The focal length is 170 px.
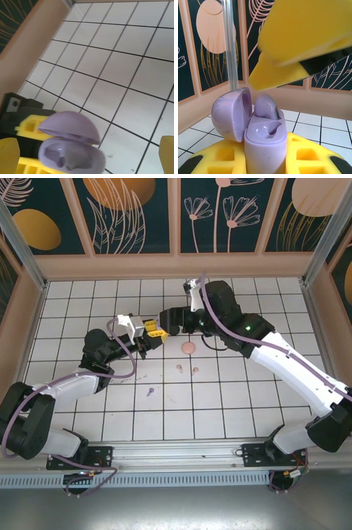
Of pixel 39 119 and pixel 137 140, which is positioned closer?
pixel 39 119

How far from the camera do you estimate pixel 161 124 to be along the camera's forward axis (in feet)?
1.212

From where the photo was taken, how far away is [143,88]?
423mm

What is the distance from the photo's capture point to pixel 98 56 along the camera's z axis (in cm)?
54.1

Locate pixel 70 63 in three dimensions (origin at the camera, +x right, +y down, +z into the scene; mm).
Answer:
(-57, -82, 587)

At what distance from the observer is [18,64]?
2.274 feet

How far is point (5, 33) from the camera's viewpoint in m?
0.624

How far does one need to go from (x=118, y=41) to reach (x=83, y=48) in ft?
0.419

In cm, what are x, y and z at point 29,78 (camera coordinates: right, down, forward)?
(-22.8, -3.2, 66.3)

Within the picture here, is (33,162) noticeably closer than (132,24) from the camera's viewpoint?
Yes

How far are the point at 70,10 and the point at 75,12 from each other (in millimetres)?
37

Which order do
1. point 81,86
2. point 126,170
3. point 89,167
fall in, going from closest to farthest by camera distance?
1. point 89,167
2. point 126,170
3. point 81,86

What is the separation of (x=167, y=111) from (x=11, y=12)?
0.617 meters

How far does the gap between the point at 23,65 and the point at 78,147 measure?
25.93 inches

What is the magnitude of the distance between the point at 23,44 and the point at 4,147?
0.675m

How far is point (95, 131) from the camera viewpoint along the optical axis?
0.364ft

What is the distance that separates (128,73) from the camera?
0.463 meters

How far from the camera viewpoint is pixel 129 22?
53.8 cm

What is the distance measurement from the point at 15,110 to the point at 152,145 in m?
0.299

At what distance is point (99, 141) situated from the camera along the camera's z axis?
111mm

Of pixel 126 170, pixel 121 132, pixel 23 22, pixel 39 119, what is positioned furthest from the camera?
pixel 23 22

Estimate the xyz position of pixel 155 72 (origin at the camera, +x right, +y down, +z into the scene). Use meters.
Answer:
(0.173, -0.038, 0.427)

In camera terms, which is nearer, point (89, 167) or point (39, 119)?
point (89, 167)
